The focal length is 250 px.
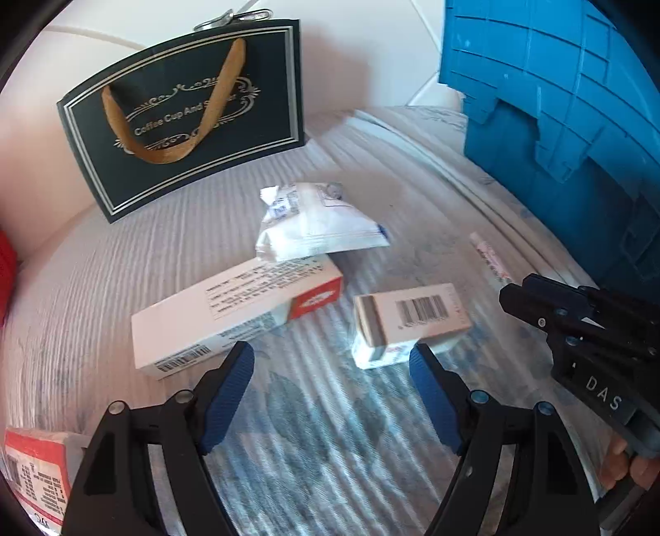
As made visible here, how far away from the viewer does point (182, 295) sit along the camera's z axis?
13.5 cm

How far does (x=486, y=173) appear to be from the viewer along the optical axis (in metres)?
0.272

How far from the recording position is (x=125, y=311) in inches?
5.98

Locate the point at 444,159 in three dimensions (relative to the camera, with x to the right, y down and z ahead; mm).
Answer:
(152, -157, 283)

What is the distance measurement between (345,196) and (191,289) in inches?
6.20

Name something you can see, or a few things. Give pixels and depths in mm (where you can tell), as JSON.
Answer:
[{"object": "small white barcoded carton", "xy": [406, 320], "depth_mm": 124}, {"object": "cloth-covered bench", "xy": [103, 289]}]

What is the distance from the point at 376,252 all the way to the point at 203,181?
216mm

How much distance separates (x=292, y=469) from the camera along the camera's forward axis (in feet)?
0.327

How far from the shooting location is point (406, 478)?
0.311ft

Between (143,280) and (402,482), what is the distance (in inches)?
9.03

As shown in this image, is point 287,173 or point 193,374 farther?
point 287,173

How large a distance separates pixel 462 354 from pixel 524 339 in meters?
0.057

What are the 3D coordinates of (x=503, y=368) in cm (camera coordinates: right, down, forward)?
(11.2, 5.8, 12.7)

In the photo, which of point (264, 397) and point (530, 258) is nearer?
point (264, 397)

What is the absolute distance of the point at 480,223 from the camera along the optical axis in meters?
0.209

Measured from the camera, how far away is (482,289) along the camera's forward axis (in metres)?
0.164

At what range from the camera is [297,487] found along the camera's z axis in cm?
9.4

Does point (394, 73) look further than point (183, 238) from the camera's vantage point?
Yes
